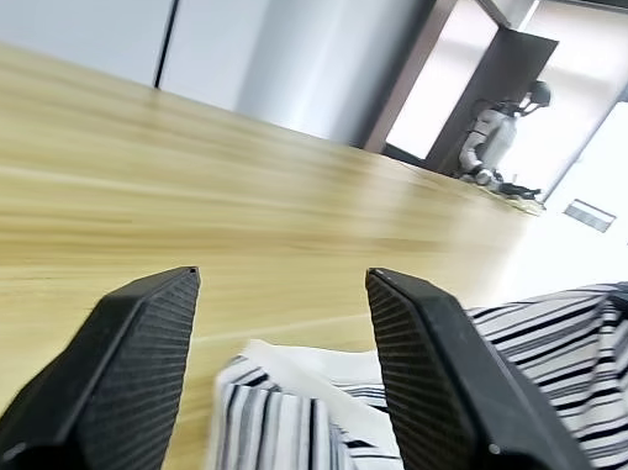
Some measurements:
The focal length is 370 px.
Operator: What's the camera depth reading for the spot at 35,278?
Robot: about 7.6 in
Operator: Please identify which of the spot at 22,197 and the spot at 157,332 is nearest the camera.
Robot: the spot at 157,332
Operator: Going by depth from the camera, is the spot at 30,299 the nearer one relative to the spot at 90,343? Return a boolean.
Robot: false
